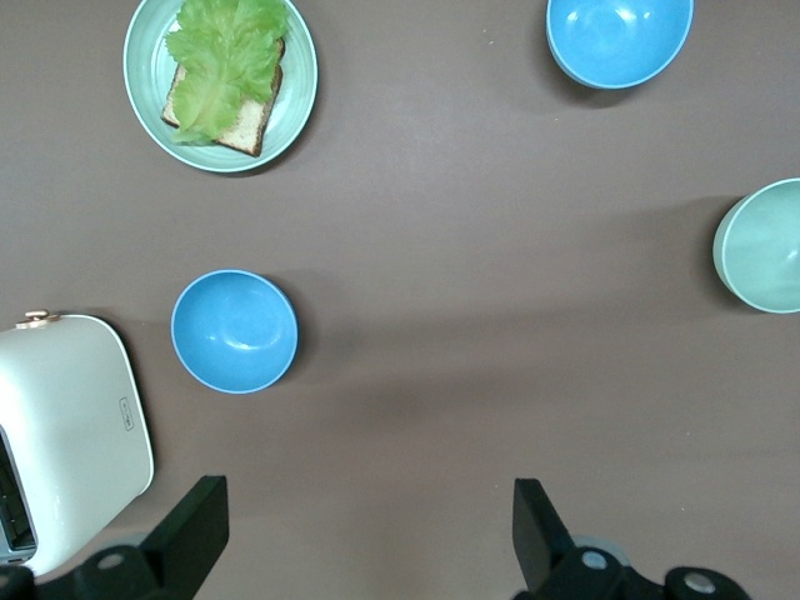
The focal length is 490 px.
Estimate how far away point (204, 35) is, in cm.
48.2
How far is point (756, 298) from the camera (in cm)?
51.4
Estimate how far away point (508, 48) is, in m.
0.50
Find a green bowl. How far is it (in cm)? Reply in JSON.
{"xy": [765, 244], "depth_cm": 52.7}
